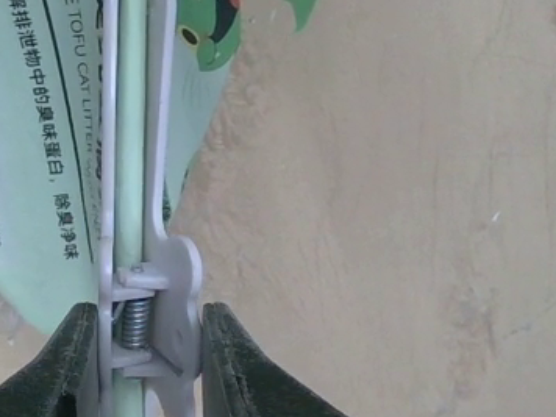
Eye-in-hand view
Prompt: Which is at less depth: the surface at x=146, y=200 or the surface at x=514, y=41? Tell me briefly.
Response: the surface at x=146, y=200

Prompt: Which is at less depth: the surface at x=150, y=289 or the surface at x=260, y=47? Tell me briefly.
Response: the surface at x=150, y=289

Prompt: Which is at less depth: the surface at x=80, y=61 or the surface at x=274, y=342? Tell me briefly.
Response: the surface at x=80, y=61

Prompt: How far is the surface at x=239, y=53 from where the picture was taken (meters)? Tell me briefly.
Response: Estimated at 0.369 m.

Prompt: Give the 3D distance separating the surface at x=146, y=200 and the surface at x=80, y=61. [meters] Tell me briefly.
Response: I'd say 0.058 m.

